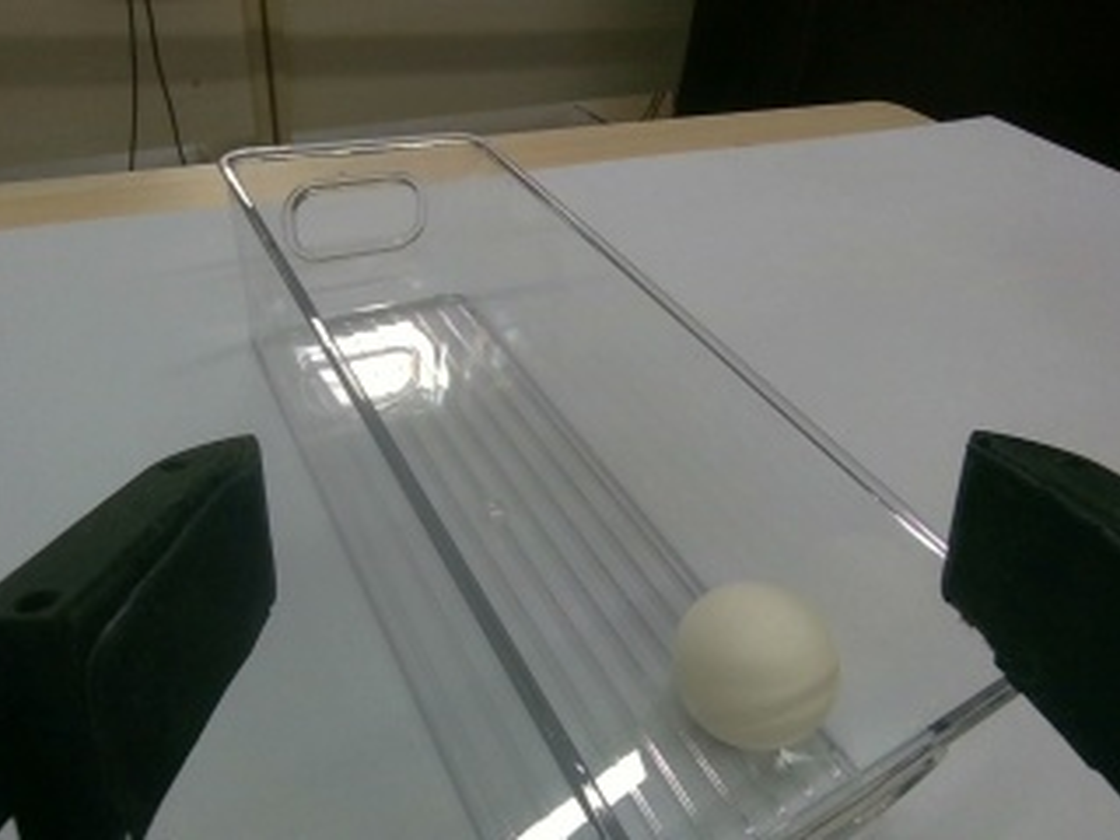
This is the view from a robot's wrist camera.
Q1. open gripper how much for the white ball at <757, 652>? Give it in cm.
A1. 3.7

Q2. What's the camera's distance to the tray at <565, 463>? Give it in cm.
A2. 27.0

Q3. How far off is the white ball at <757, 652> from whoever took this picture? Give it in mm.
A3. 175

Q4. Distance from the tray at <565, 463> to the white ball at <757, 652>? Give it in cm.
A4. 11.0

